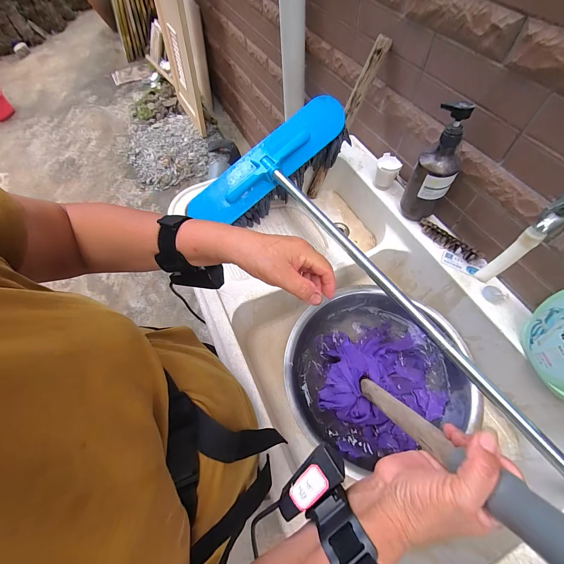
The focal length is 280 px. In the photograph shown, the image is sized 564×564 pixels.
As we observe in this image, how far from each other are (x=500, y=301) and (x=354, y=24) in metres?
0.729

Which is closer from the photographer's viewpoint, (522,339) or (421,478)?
(421,478)

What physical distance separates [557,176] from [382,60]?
17.15 inches

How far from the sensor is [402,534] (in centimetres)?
21.7

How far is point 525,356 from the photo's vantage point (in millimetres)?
531

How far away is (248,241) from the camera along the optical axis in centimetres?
29.8

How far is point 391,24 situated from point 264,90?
0.921m

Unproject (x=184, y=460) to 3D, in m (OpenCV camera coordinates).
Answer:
(-0.088, 0.162, 0.251)

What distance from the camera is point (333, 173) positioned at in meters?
0.862

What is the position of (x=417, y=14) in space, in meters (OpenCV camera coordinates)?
(0.259, -0.511, 0.527)

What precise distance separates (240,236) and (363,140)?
69.7cm

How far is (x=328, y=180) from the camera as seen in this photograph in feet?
2.906

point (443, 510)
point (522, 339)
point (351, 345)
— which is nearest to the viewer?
point (443, 510)

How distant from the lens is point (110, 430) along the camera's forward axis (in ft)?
0.583

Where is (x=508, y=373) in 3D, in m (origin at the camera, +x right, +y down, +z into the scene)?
(0.475, 0.191, 0.578)

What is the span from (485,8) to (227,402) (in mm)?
701

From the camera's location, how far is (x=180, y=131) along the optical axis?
2.174m

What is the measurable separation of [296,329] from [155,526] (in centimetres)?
48.6

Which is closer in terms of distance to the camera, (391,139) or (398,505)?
(398,505)

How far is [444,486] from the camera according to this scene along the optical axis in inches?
8.44

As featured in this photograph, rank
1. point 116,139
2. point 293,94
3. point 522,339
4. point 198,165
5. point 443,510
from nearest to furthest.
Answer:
point 443,510 < point 522,339 < point 293,94 < point 198,165 < point 116,139

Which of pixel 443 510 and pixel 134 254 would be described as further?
pixel 134 254

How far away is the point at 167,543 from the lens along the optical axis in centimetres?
18.6
